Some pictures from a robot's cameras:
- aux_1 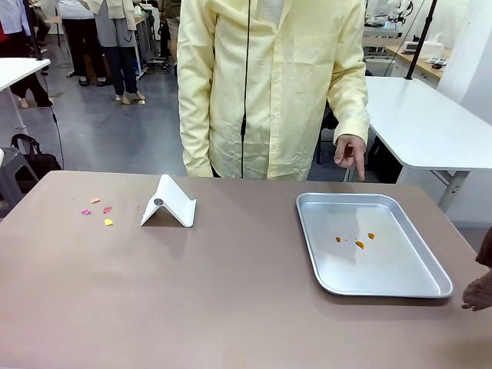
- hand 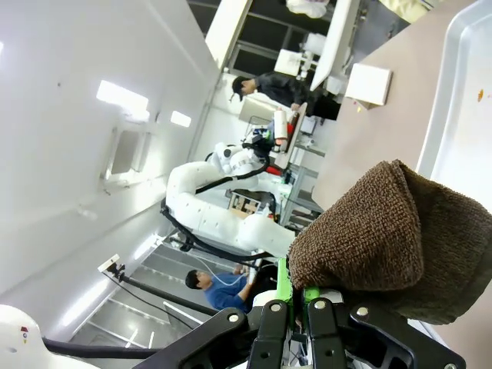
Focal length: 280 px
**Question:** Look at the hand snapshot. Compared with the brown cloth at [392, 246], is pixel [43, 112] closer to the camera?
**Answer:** no

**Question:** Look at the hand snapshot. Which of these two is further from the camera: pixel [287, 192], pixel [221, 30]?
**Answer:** pixel [221, 30]

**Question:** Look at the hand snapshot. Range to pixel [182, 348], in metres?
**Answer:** 0.08 metres

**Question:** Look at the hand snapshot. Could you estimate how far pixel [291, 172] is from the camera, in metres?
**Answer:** 2.61 metres

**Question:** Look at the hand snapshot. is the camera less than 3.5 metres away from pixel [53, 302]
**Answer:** yes

